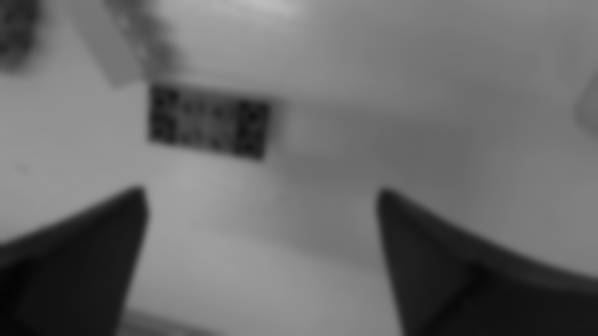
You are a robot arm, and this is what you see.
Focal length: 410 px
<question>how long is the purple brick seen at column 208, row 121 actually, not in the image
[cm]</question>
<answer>6.3 cm</answer>
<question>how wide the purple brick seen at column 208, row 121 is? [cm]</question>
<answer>3.2 cm</answer>
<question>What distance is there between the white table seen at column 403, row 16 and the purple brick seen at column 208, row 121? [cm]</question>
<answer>10.9 cm</answer>
